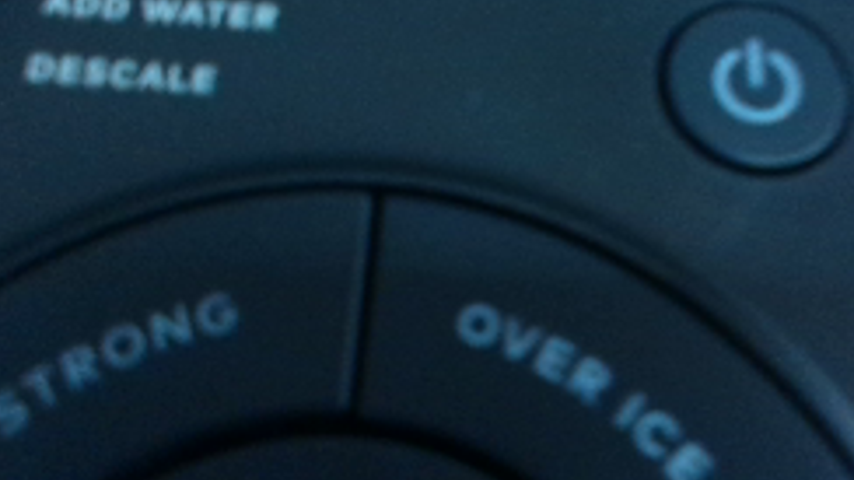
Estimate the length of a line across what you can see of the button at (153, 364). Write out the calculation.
Real span ≈ 1.2 cm
Opposite edges: (108, 240), (181, 441)
Span in the image = sqrt((181 - 108)^2 + (441 - 240)^2) = 214 px
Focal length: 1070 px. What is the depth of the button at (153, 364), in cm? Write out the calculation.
Distance = focal length * real span / span in the image = 1070 * 1.2 / 214 = 6.0 cm
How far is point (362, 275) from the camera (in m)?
0.06
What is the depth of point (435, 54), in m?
0.07
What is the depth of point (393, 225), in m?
0.06
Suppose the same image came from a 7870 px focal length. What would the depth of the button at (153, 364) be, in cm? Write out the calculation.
Distance = focal length * real span / span in the image = 7870 * 1.2 / 214 = 44.1 cm
